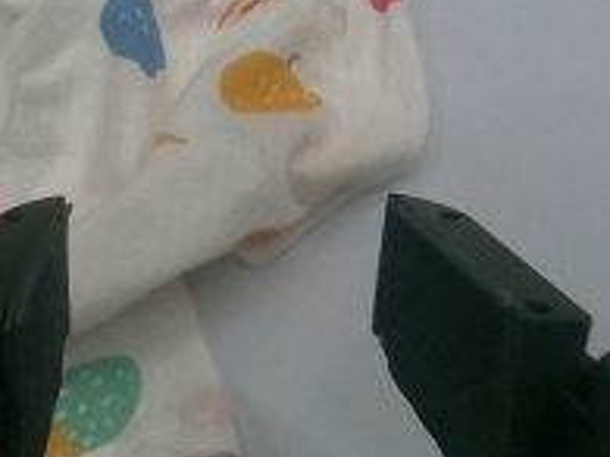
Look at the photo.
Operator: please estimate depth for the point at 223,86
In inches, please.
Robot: 7.2 inches
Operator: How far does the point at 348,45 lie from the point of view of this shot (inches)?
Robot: 9.0 inches
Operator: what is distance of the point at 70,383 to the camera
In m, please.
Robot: 0.160 meters
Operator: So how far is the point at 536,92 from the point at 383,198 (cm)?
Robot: 6.2 centimeters
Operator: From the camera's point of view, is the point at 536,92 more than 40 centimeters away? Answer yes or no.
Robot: No
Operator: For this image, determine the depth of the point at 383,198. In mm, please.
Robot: 198 millimeters
